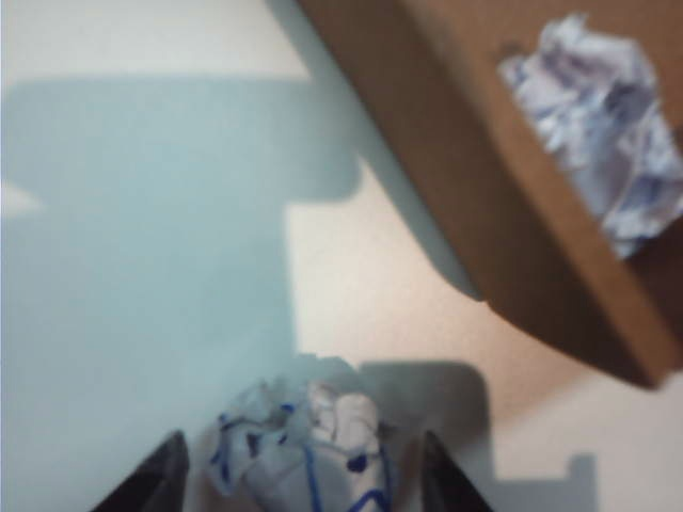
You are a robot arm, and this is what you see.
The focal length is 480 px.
* **jaws-to-box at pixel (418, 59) translation:** 0.018 m to the right, then 0.071 m up, then 0.003 m forward
